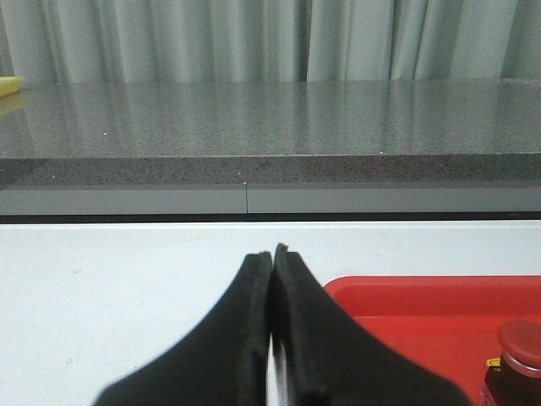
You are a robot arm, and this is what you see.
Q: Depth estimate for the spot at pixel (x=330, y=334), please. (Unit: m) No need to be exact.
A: That's 0.07 m.
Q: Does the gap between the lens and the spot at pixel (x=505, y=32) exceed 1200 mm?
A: No.
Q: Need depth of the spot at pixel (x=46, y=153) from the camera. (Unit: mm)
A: 530 mm or so.
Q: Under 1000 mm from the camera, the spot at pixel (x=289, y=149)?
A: Yes.
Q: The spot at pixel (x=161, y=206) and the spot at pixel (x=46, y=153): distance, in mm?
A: Close to 155 mm.
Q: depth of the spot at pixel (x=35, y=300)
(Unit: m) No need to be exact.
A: 0.40 m or so.
